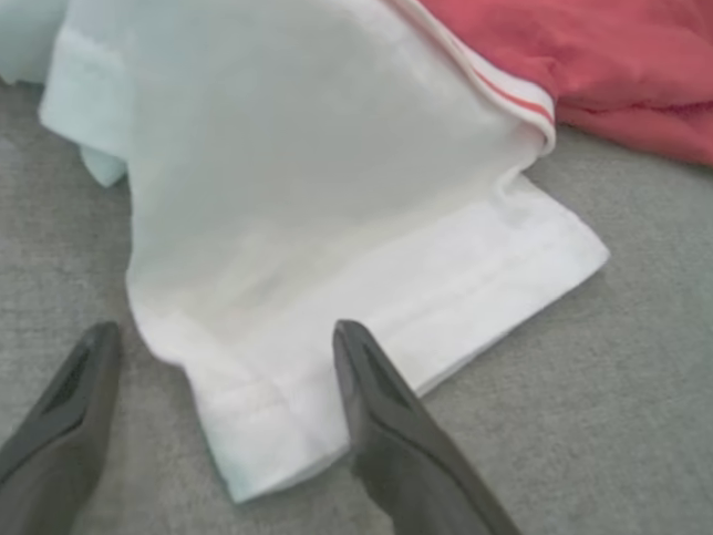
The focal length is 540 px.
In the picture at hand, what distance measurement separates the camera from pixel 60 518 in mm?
63

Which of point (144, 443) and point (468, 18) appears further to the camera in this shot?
point (468, 18)

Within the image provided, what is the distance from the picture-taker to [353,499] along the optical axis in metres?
0.098

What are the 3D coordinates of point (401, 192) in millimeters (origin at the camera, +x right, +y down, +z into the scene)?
(10, -19, 143)

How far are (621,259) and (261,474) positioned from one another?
0.470ft

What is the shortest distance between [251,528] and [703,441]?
13.0 centimetres

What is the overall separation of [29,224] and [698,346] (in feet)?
0.616

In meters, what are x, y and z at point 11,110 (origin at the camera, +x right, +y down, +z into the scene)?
(-0.074, -0.035, 0.105)

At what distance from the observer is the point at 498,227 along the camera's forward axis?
162 mm

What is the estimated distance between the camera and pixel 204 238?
0.350ft

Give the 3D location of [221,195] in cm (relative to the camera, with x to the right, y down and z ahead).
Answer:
(-2.7, -1.5, 10.7)

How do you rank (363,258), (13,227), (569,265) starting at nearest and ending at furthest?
1. (13,227)
2. (363,258)
3. (569,265)

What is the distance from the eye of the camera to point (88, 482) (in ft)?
0.233

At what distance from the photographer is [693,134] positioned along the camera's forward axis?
0.247m

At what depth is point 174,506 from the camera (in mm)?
79

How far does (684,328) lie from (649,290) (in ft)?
0.049

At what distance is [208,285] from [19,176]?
44 millimetres

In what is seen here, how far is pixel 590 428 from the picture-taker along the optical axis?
0.140 metres

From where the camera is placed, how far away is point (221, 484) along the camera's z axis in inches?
3.34

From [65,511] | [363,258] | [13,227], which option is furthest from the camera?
[363,258]

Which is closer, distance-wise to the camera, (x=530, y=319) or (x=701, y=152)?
(x=530, y=319)

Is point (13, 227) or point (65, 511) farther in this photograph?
point (13, 227)

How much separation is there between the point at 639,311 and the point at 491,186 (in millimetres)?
57
